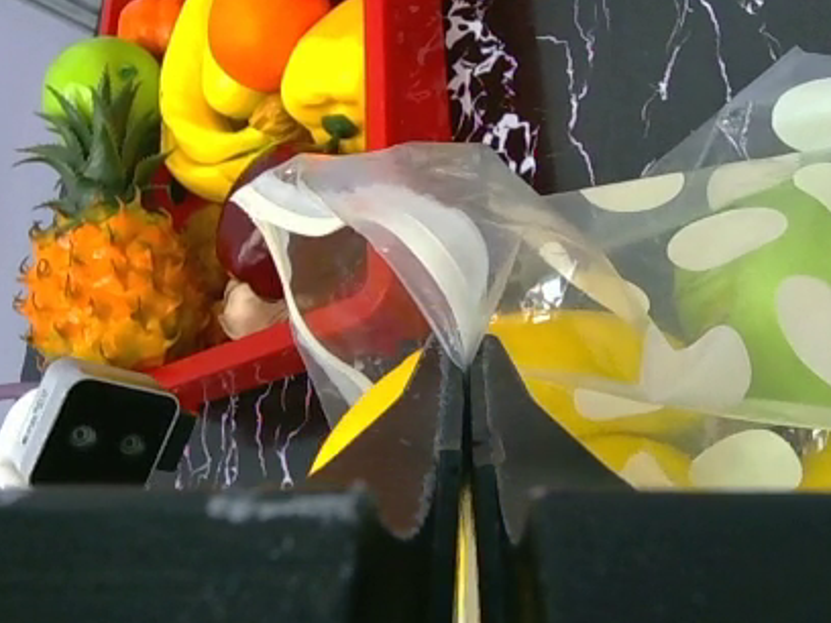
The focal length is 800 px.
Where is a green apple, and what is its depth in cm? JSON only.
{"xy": [76, 70], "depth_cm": 50.8}
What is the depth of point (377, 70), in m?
0.385
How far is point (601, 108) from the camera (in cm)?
39.6
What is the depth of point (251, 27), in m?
0.443
